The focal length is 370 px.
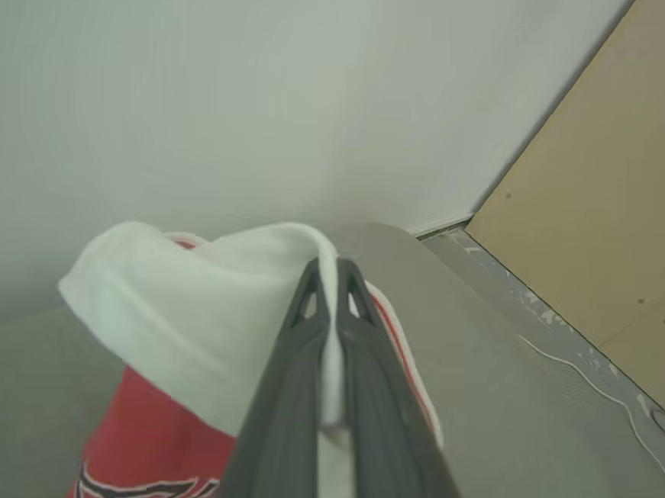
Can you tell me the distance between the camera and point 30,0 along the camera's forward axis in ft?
0.990

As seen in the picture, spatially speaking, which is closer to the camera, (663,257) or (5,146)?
(5,146)

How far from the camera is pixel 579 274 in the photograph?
1035 millimetres

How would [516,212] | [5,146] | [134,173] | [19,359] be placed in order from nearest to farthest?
[19,359]
[5,146]
[134,173]
[516,212]

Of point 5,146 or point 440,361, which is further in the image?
point 440,361

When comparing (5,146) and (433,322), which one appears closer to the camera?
(5,146)

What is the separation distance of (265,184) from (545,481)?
580 millimetres

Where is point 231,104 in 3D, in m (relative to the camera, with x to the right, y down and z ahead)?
(-0.137, -0.197, 0.503)

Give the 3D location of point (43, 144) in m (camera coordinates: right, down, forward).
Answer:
(-0.305, -0.111, 0.374)

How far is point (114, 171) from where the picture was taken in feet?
1.461

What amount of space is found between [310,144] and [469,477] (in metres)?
0.533

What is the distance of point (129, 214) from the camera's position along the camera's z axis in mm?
494

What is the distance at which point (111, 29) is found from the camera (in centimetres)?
35.8

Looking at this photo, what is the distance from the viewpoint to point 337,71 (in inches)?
21.73

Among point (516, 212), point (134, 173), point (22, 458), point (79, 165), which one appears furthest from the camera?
point (516, 212)

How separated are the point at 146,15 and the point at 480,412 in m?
0.608

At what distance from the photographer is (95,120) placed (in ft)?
1.299

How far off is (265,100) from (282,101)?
0.101ft

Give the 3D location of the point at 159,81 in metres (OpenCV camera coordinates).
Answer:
(-0.199, -0.194, 0.421)

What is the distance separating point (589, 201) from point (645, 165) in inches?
5.69

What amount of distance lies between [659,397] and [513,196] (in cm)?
65.6

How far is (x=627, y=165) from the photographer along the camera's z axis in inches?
35.48

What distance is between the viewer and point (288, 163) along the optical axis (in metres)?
0.642
